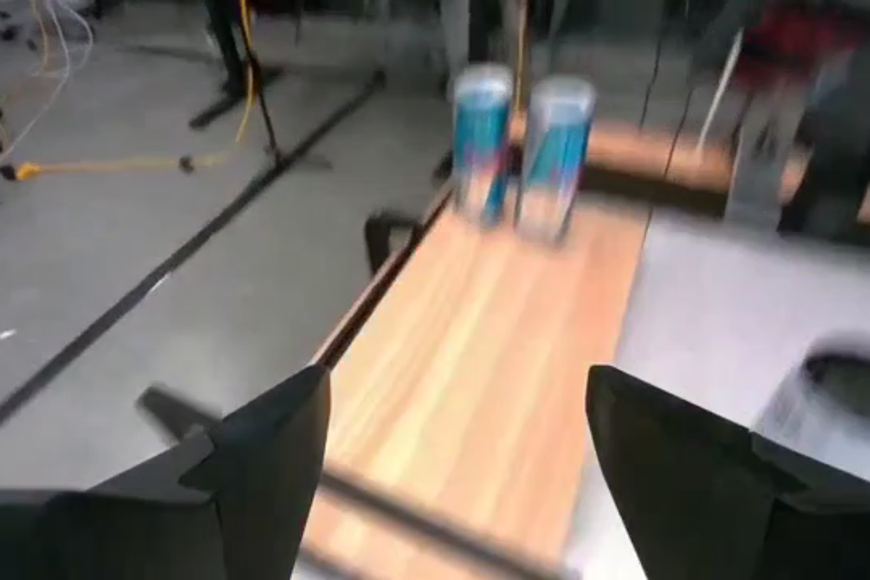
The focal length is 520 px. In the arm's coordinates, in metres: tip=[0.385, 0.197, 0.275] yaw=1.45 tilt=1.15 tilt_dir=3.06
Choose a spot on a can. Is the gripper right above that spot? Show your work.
Can: pixel (561, 103)
Spot straight below the gripper: below the picture
Error right in the picture ≈ 0.104 m
Error up in the picture ≈ 0.338 m
Picture right, in the arm's axes = (cos(yaw), sin(yaw)) = (cos(1.45), sin(1.45)) = (0.121, 0.993)
Picture up, in the arm's axes = (-sin(yaw), cos(yaw)) = (-0.993, 0.121)
Move = error right · picture right + error up · picture up = 0.104 · (0.121, 0.993) + 0.338 · (-0.993, 0.121) = (-0.323, 0.144) m
Target = tip + move = (0.385, 0.197) + (-0.323, 0.144) = (0.062, 0.341) m
Length of the move = √((-0.323)² + 0.144²) = 0.354 m
Lined up (within 0.02 m)? 0.354 ≥ 0.02, so no
